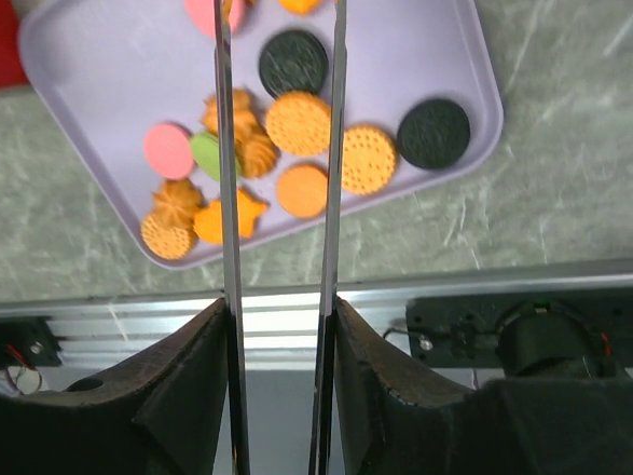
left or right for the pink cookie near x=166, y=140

Easy: left.

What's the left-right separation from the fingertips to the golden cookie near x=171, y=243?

Roughly 10.4cm left for the golden cookie near x=171, y=243.

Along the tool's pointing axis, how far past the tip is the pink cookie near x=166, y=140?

Roughly 19.8cm.

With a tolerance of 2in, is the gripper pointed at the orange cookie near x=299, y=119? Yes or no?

yes

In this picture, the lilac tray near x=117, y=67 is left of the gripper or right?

Going by the photo, left.

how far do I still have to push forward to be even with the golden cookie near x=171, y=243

Around 16.4cm forward.

